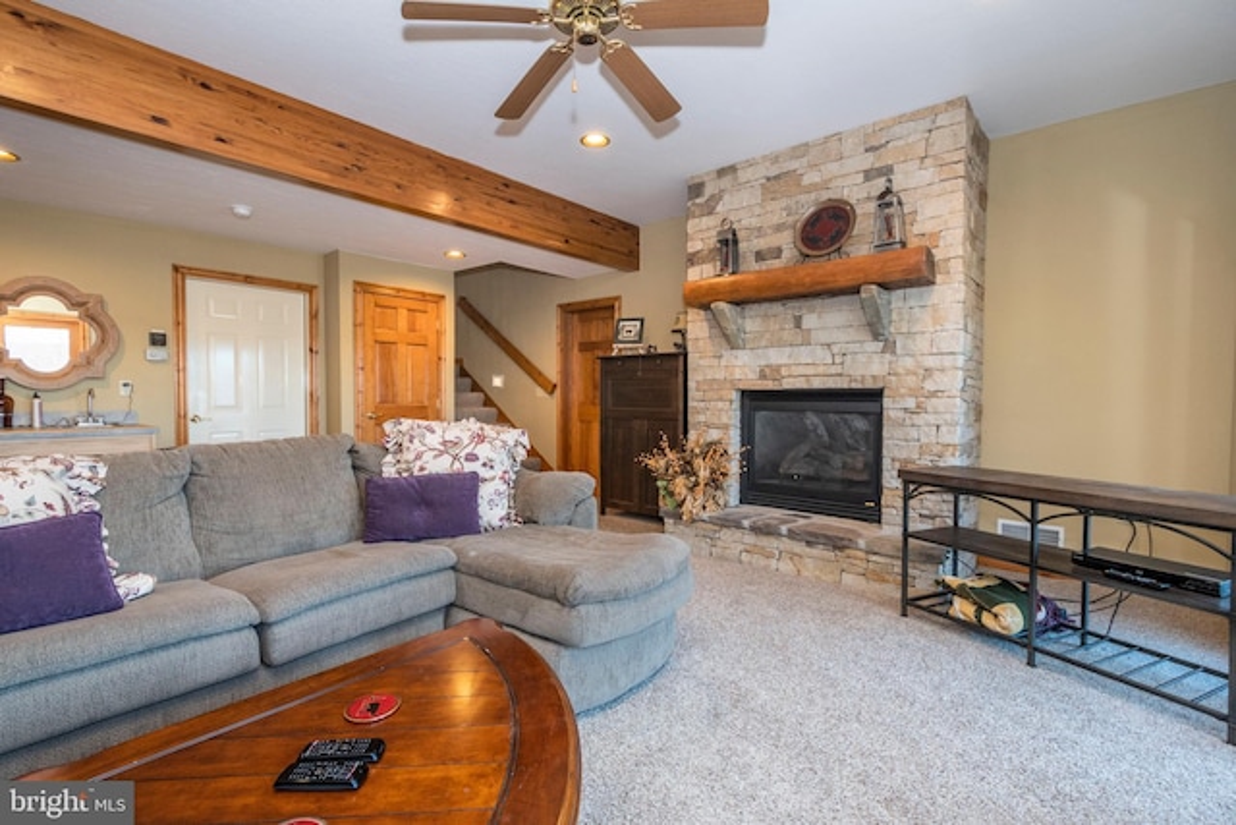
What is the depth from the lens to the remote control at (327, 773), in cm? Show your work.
Opposite edges: (278, 775), (368, 775)
Physical span across the view ≈ 15.2 cm
Span in the image = 368 - 278 = 90 px
Focal length ≈ 600 px
Distance from the camera = focal length × physical span / span in the image = 600 × 15.2 / 90 = 101.3 cm
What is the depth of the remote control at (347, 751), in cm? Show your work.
Opposite edges: (303, 748), (384, 751)
Physical span across the view ≈ 14.7 cm
Span in the image = √((384 - 303)² + (751 - 748)²) = 81 px
Distance from the camera = focal length × physical span / span in the image = 600 × 14.7 / 81 = 108.9 cm
